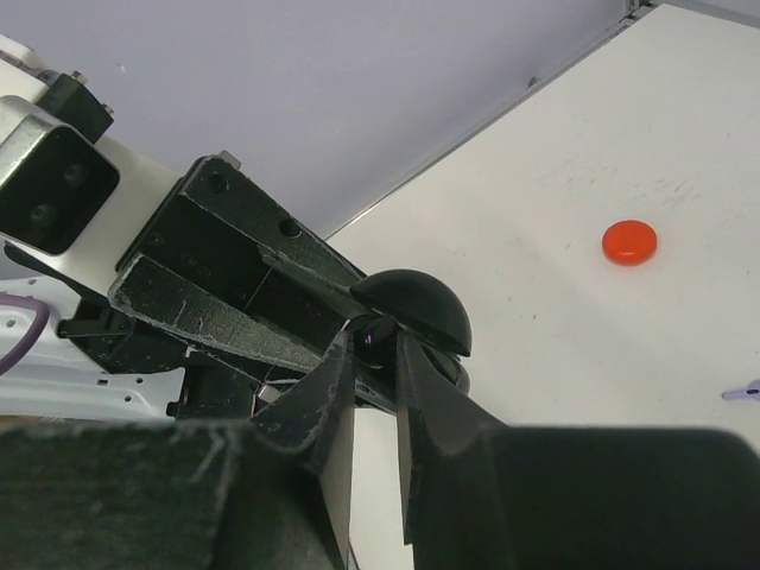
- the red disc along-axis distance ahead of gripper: 242 millimeters
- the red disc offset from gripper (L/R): Right by 246 millimeters
